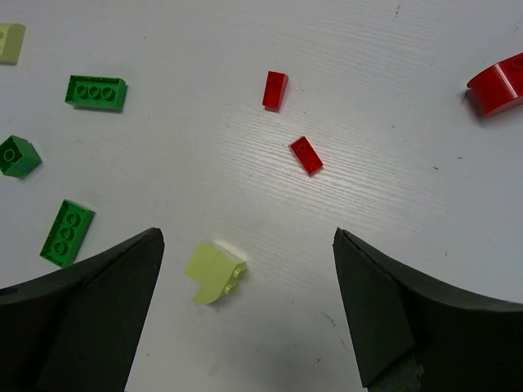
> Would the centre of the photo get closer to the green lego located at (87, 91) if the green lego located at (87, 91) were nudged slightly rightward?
yes
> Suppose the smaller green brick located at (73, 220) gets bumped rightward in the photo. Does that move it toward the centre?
yes
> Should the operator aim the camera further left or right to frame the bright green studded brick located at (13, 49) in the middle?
left
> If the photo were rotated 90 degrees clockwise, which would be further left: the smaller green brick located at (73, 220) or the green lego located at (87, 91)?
the smaller green brick
